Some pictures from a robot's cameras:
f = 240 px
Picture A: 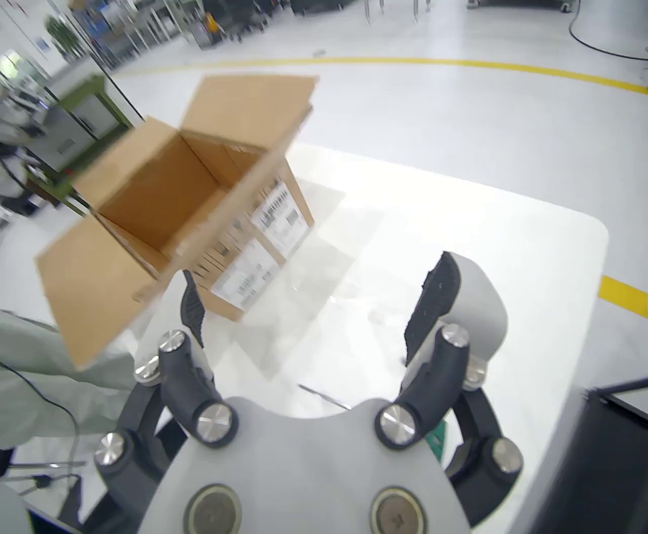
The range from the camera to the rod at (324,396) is 0.321 metres.
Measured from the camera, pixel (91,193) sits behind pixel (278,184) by 0.107 metres.
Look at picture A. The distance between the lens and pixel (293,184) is 0.360 metres.
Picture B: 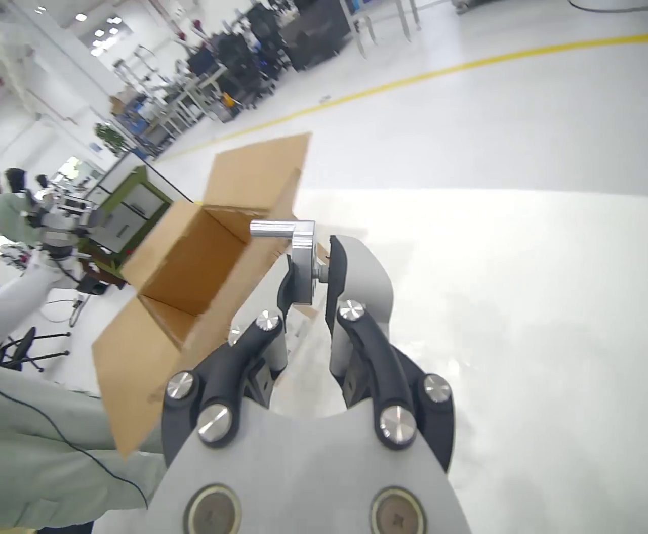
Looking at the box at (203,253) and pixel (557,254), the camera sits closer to pixel (557,254).
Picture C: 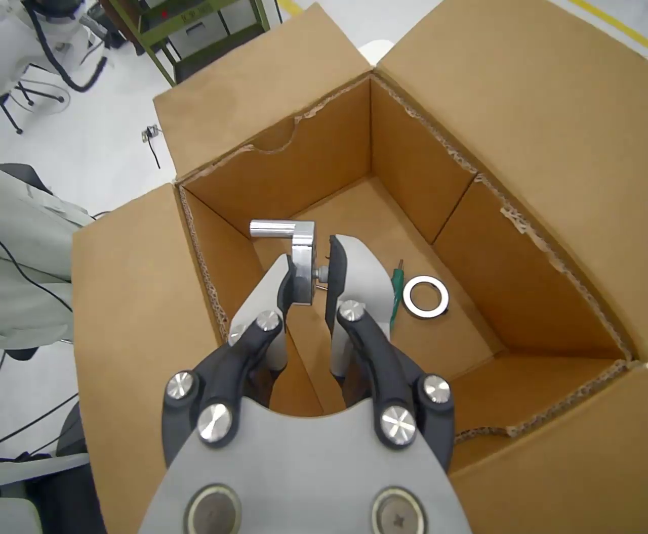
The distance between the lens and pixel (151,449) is 0.152 metres.
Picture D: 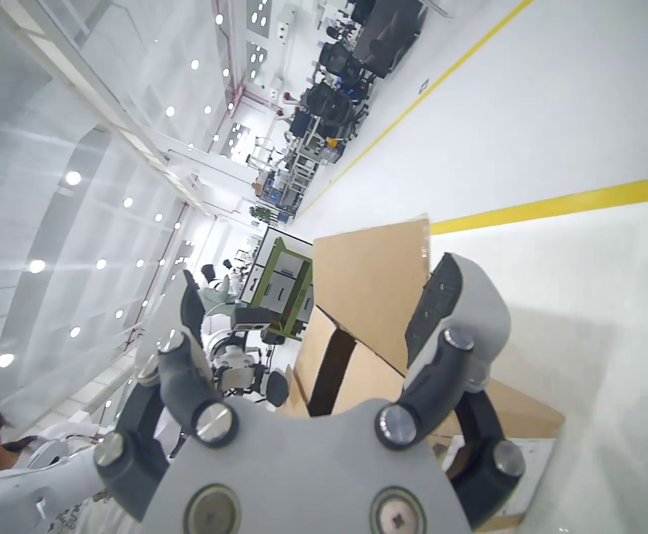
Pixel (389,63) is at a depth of 3.045 metres.
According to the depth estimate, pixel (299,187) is 5.990 metres from the camera.
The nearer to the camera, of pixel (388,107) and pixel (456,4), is pixel (456,4).
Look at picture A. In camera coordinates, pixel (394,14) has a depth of 2.349 metres.
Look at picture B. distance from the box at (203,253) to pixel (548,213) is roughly 0.628 metres
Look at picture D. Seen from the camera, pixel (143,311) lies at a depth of 6.611 metres.
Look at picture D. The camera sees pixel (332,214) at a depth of 3.480 metres.
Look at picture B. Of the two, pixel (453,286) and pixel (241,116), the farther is pixel (241,116).
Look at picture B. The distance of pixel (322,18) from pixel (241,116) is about 1.815 metres.
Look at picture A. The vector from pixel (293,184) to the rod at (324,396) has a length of 0.306 metres.
